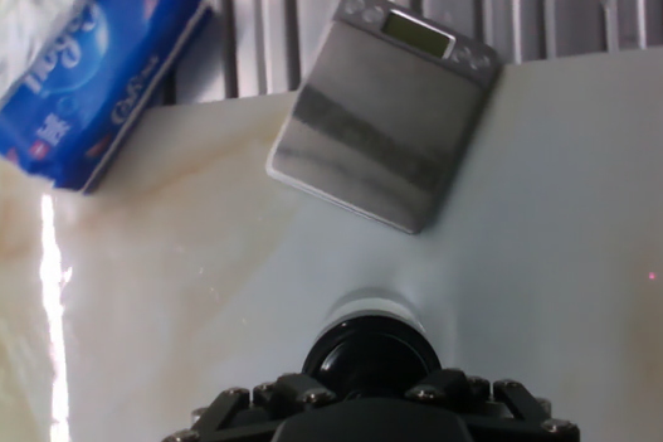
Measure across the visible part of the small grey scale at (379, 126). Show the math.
Actual span ≈ 10.5 cm
Edges: (306, 78), (464, 148)
Span in pixels = √((464 - 306)² + (148 - 78)²) = 173 px
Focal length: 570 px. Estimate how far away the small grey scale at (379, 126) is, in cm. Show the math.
Distance = focal length × actual span / span in pixels = 570 × 10.5 / 173 = 34.6 cm
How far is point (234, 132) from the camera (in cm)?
35.7
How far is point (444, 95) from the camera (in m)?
0.345
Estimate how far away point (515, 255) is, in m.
0.358
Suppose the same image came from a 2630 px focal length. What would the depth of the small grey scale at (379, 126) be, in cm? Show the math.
Distance = focal length × actual span / span in pixels = 2630 × 10.5 / 173 = 159.6 cm
